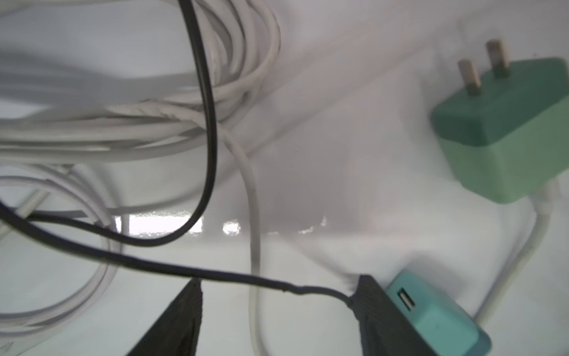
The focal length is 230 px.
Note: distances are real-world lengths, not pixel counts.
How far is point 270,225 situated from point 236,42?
8.3 centimetres

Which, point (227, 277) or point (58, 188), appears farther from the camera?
point (227, 277)

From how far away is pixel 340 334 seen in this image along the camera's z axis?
0.15m

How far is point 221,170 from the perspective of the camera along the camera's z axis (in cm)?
11.3

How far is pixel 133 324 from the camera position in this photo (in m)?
0.13

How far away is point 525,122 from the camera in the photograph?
0.319 ft

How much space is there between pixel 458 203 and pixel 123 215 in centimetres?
17.7

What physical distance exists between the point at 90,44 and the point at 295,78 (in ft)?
0.28

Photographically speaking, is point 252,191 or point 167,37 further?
point 252,191

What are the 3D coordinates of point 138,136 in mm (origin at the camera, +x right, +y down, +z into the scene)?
(-58, -15, 88)

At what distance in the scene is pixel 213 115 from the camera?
9.3 centimetres

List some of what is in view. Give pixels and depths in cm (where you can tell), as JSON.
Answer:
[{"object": "black cable", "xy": [147, 265]}, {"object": "light teal USB adapter", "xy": [429, 319], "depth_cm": 12.6}]

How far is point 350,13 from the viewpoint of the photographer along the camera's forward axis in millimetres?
98

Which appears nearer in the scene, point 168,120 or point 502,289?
point 168,120

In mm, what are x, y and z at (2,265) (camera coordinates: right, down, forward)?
(-142, 41, 112)

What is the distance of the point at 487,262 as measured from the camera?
150mm

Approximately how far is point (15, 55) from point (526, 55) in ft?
0.73

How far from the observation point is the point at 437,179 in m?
0.13
